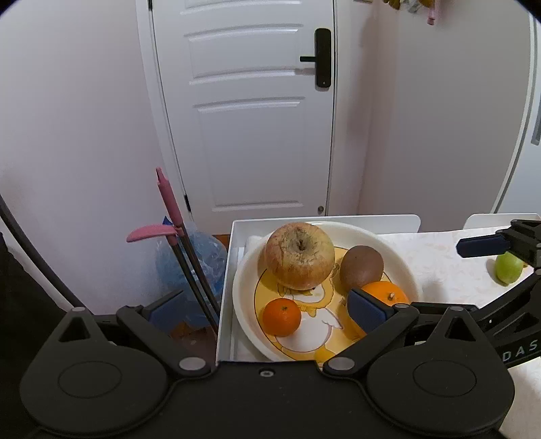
Carrying the kiwi near (361, 267) to the bowl near (256, 287) means a horizontal move to the left in the frame.
To get the bowl near (256, 287) to the position of the small orange near (280, 316), move it in camera terms 0.024 metres right, 0.015 metres down and 0.056 metres back.
